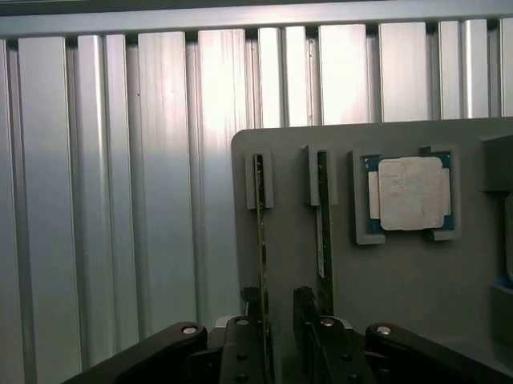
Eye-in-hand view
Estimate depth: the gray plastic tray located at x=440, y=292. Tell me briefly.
The gray plastic tray located at x=440, y=292 sits about 200 millimetres away.
